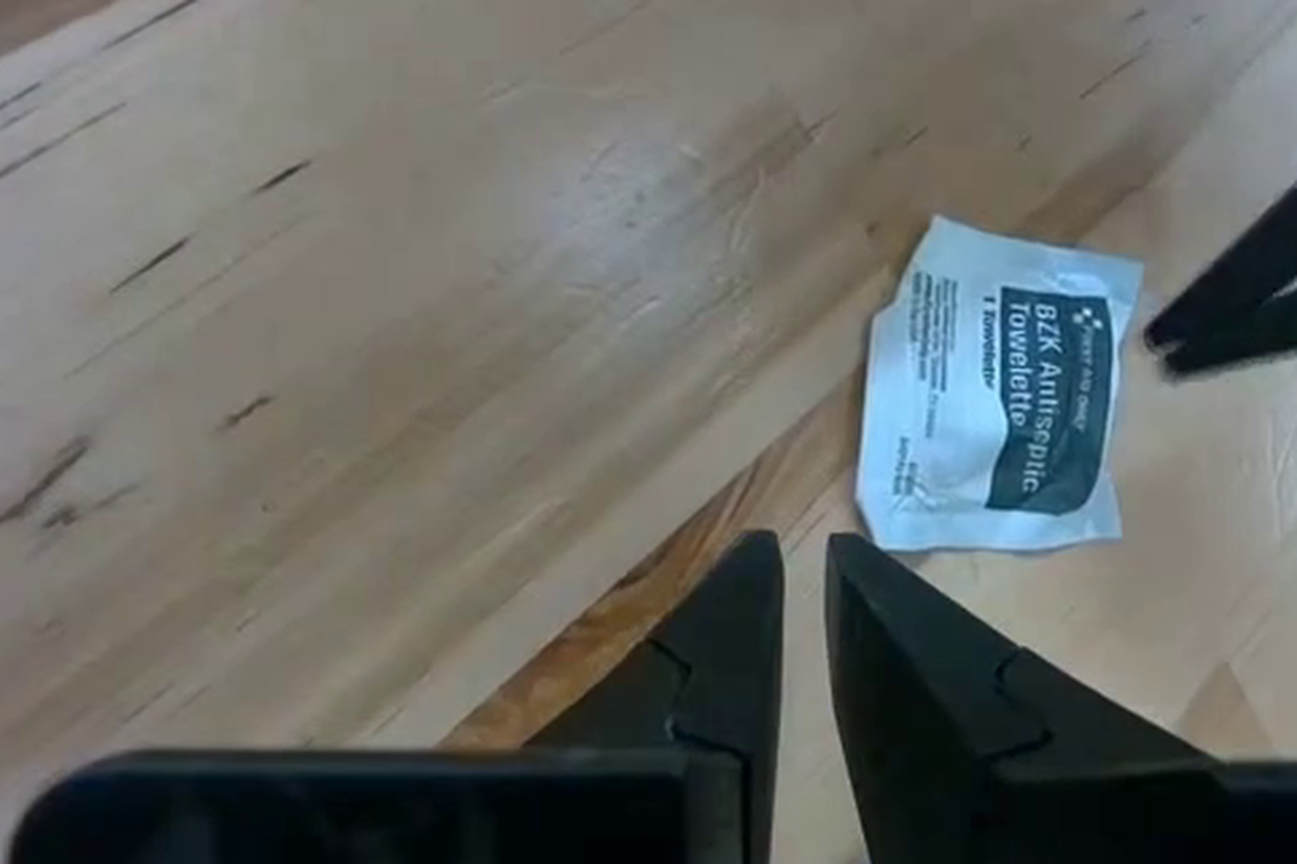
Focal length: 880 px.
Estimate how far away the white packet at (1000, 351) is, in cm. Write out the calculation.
Physical size ≈ 5.0 cm
Edges: (985, 546), (1009, 240)
Size in the image = √((1009 - 985)² + (546 - 240)²) = 307 px
Distance = focal length · physical size / size in the image = 880 · 5.0 / 307 = 14.3 cm
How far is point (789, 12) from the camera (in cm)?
12.5
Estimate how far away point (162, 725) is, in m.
0.095
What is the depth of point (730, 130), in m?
0.122
